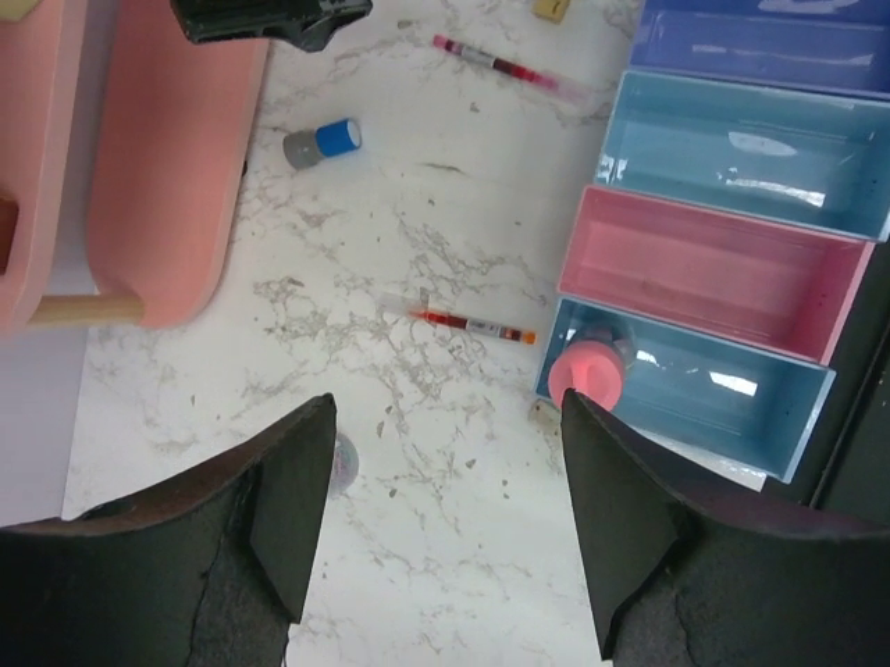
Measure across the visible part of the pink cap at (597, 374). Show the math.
Physical span: about 4.0 cm
Edges: (551, 372), (624, 376)
Apparent span = sqrt((624 - 551)^2 + (376 - 372)^2) = 73 px
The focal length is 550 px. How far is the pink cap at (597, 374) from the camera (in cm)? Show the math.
Depth = focal length * physical span / apparent span = 550 * 4.0 / 73 = 30.1 cm
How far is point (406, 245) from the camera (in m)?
0.484
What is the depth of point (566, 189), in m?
0.432
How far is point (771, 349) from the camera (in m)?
0.330
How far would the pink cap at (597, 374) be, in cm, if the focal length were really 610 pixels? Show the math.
Depth = focal length * physical span / apparent span = 610 * 4.0 / 73 = 33.4 cm
